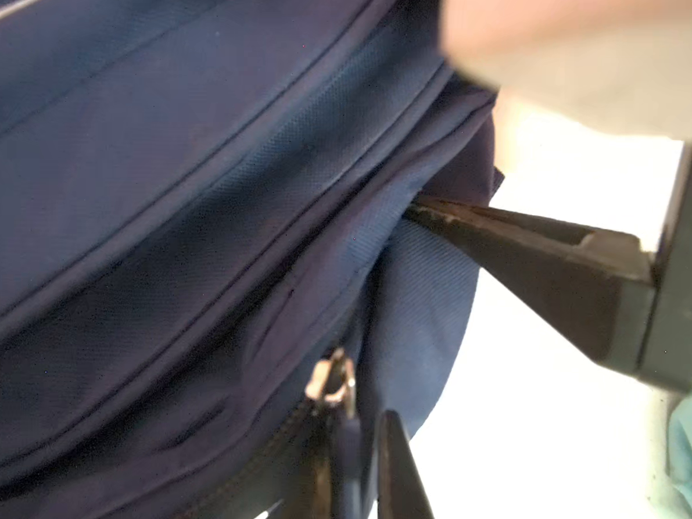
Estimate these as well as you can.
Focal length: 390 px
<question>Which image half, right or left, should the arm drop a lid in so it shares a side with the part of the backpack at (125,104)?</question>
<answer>Left</answer>
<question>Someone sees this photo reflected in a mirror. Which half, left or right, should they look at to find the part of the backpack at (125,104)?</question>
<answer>Right</answer>
